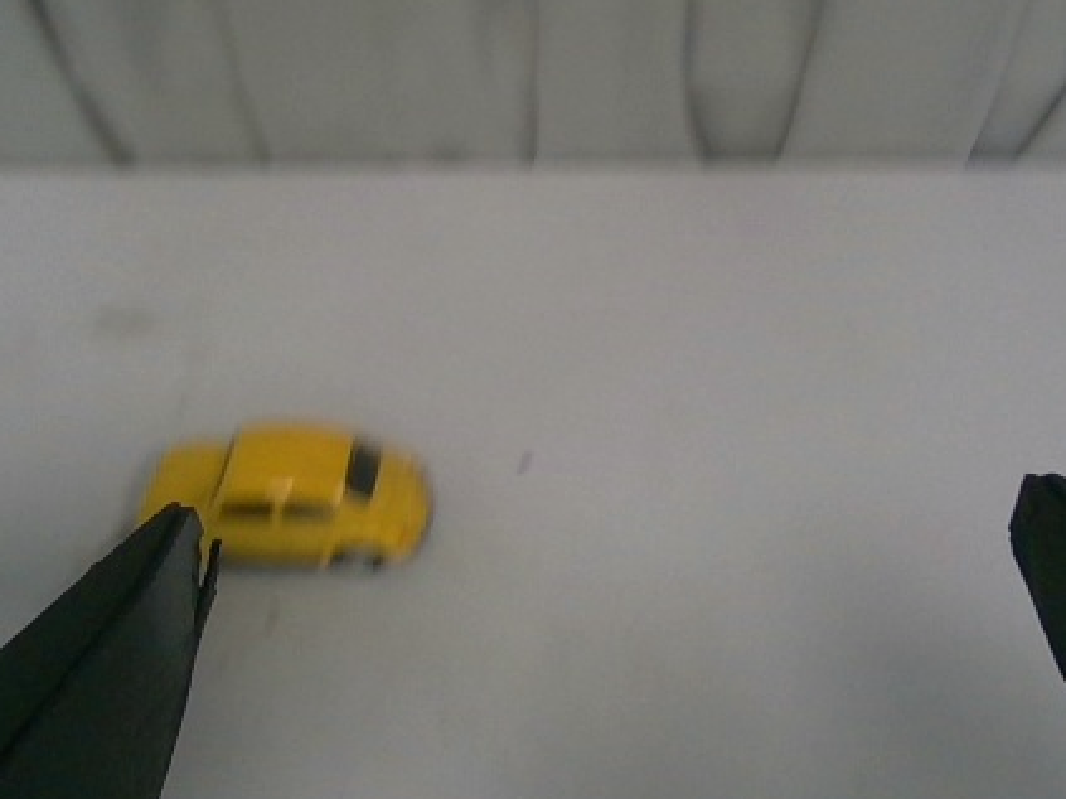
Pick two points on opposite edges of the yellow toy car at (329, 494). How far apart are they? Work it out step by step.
Real span ≈ 10.4 cm
Endpoints: (150, 490), (430, 497)
Span in pixels = sqrt((430 - 150)^2 + (497 - 490)^2) = 280 px
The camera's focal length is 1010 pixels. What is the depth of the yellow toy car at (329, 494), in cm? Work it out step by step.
Distance from the camera = focal length * real span / span in pixels = 1010 * 10.4 / 280 = 37.5 cm
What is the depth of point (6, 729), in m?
0.069
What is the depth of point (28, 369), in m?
0.463
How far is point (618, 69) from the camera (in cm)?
49.5
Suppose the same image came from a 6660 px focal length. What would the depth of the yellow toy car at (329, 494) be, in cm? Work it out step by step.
Distance from the camera = focal length * real span / span in pixels = 6660 * 10.4 / 280 = 247.4 cm
